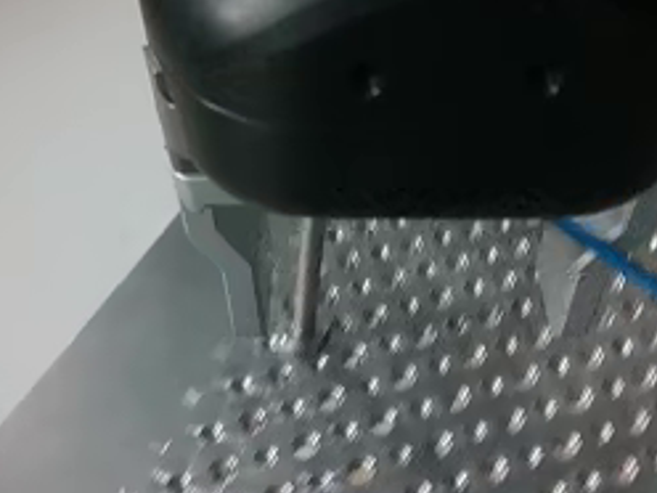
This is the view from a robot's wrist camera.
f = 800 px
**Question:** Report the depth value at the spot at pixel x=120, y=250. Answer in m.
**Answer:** 1.233 metres

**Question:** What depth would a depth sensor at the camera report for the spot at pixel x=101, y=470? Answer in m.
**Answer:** 0.256 metres

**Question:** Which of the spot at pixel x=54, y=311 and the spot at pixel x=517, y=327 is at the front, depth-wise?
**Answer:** The spot at pixel x=517, y=327

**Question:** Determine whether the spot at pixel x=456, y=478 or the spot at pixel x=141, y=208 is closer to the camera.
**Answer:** The spot at pixel x=456, y=478

